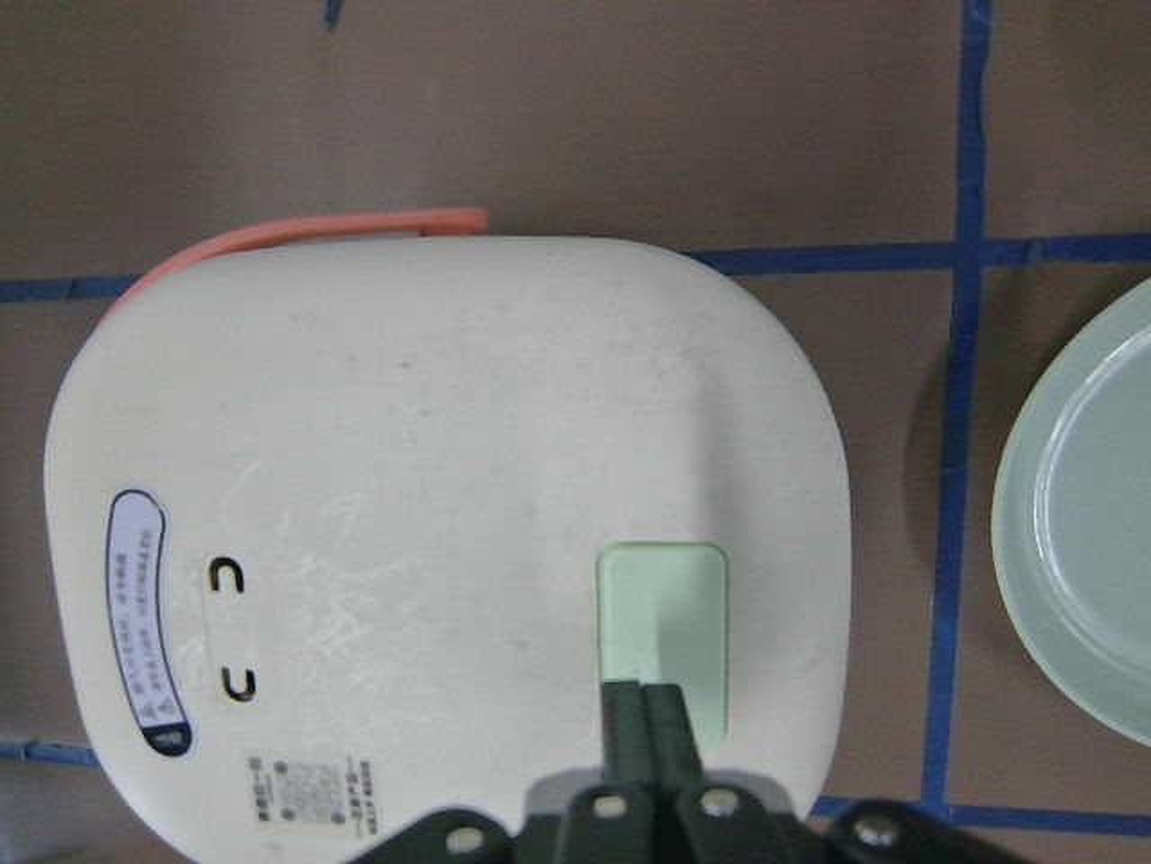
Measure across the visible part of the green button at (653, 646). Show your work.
Real size: about 2.5 cm
Opposite edges: (599, 646), (725, 646)
Apparent size = 725 - 599 = 126 px
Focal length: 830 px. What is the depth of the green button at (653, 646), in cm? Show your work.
Distance from the camera = focal length * real size / apparent size = 830 * 2.5 / 126 = 16.5 cm
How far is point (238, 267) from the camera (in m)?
0.177
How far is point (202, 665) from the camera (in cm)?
18.3
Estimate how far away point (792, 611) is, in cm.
16.7
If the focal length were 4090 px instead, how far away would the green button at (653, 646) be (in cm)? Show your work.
Distance from the camera = focal length * real size / apparent size = 4090 * 2.5 / 126 = 81.2 cm
